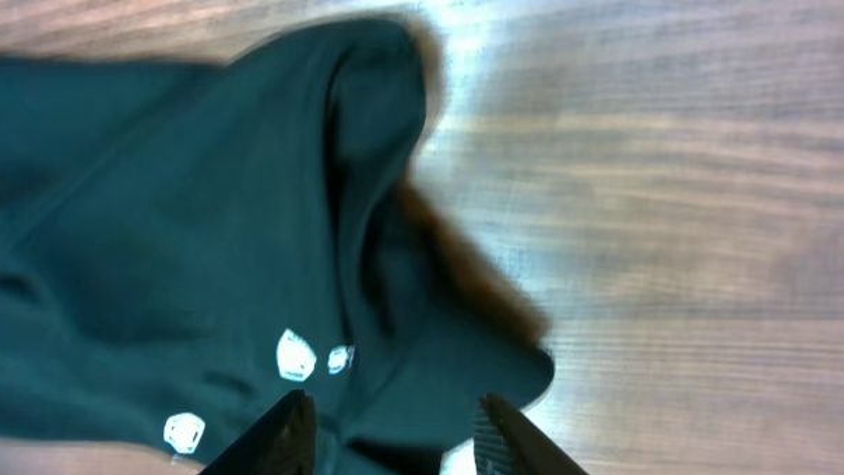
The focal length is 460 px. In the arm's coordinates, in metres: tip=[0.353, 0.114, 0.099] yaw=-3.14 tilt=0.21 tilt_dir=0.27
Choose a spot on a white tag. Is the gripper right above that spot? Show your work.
White tag: at (295, 356)
Spot straight below the gripper: (445, 217)
Error right in the image ≈ -0.062 m
Error up in the image ≈ -0.067 m
Image right, in the arm's axes = (cos(yaw), sin(yaw)) = (cos(-3.14), sin(-3.14)) = (-1.000, -0.002)
Image up, in the arm's axes = (-sin(yaw), cos(yaw)) = (0.002, -1.000)
Move = error right · image right + error up · image up = -0.062 · (-1.000, -0.002) + (-0.067) · (0.002, -1.000) = (0.062, 0.067) m
Goal = tip + move = (0.353, 0.114) + (0.062, 0.067) = (0.415, 0.181) m
Length of the move = √(0.062² + 0.067²) = 0.091 m
Lined up (within 0.02 m)? 0.091 ≥ 0.02, so no
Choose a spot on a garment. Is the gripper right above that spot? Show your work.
Garment: at (187, 242)
Spot straight below the gripper: (445, 217)
Error right in the image ≈ -0.115 m
Error up in the image ≈ -0.019 m
Image right, in the arm's axes = (cos(yaw), sin(yaw)) = (cos(-3.14), sin(-3.14)) = (-1.000, -0.002)
Image up, in the arm's axes = (-sin(yaw), cos(yaw)) = (0.002, -1.000)
Move = error right · image right + error up · image up = -0.115 · (-1.000, -0.002) + (-0.019) · (0.002, -1.000) = (0.115, 0.019) m
Goal = tip + move = (0.353, 0.114) + (0.115, 0.019) = (0.468, 0.133) m
Length of the move = √(0.115² + 0.019²) = 0.117 m
Lined up (within 0.02 m)? 0.117 ≥ 0.02, so no
